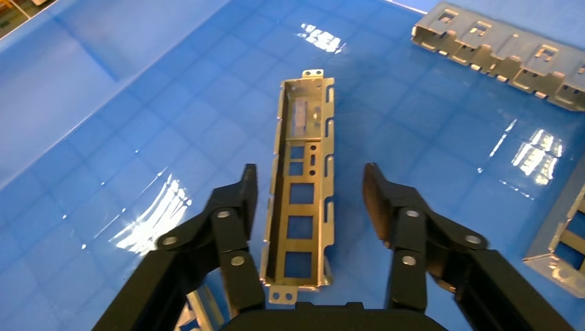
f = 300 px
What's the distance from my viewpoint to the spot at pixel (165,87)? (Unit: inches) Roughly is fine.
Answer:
9
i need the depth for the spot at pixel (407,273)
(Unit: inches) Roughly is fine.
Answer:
3
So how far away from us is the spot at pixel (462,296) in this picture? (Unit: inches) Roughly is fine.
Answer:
4
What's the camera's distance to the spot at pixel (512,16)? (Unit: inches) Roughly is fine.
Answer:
8
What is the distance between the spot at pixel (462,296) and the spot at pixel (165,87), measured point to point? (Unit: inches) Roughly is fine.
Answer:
9
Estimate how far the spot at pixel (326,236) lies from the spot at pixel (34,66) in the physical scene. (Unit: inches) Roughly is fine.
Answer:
9
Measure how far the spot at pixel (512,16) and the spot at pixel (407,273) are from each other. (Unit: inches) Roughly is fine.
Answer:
8
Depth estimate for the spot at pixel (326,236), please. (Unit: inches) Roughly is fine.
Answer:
6
